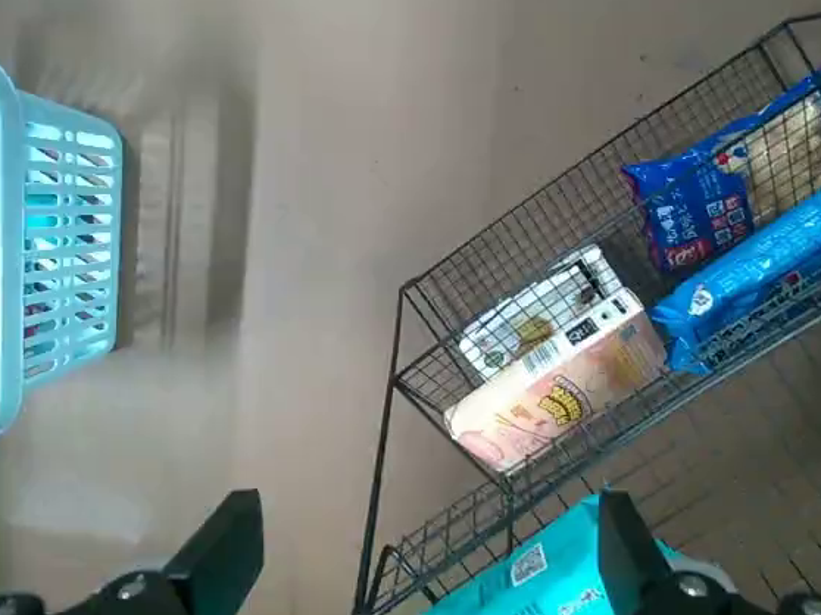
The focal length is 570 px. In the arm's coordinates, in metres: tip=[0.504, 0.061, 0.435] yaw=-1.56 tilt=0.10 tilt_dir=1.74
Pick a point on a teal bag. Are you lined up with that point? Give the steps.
Teal bag: pixel (553, 576)
Going straight down, the gripper lands at: (498, 295)
Error right in the picture ≈ 0.036 m
Error up in the picture ≈ -0.055 m
Picture right, in the arm's axes = (cos(yaw), sin(yaw)) = (cos(-1.56), sin(-1.56)) = (0.011, -1.000)
Picture up, in the arm's axes = (-sin(yaw), cos(yaw)) = (1.000, 0.011)
Move = error right * picture right + error up * picture up = 0.036 * (0.011, -1.000) + (-0.055) * (1.000, 0.011) = (-0.055, -0.037) m
Goal = tip + move = (0.504, 0.061) + (-0.055, -0.037) = (0.449, 0.024) m
Distance to move = sqrt((-0.055)^2 + (-0.037)^2) = 0.066 m
Lined up (within 0.02 m)? 0.066 >= 0.02, so no
